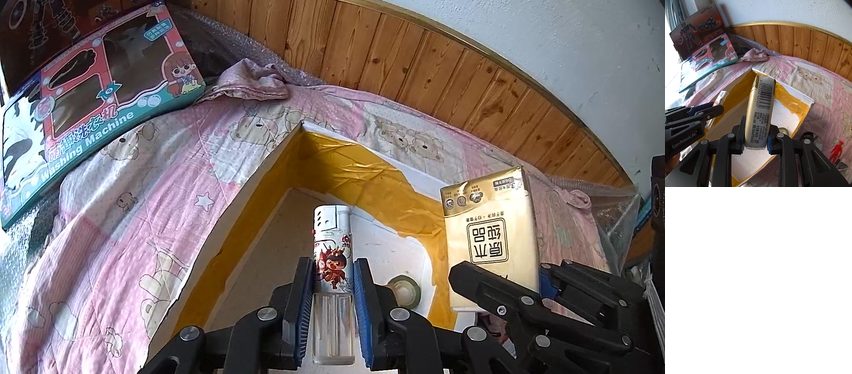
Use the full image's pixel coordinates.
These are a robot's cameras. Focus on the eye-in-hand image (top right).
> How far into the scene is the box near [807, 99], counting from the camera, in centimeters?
That's 19.6 centimeters.
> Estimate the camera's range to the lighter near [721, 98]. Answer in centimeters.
The lighter near [721, 98] sits about 15.7 centimeters away.
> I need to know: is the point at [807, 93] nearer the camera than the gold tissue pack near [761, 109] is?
no
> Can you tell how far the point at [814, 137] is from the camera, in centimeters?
The point at [814, 137] sits about 22.3 centimeters away.
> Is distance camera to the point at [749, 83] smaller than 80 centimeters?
yes
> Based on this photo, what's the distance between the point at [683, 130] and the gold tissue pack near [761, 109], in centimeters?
Best guess: 8.1 centimeters.
